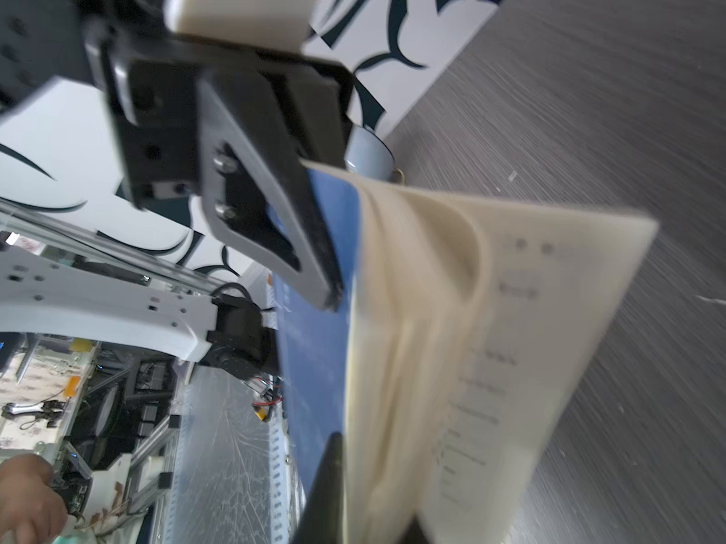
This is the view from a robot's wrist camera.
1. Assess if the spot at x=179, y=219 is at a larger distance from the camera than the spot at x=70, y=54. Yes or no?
Yes
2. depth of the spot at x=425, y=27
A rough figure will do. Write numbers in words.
Forty-eight centimetres
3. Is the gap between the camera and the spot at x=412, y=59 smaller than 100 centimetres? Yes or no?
Yes
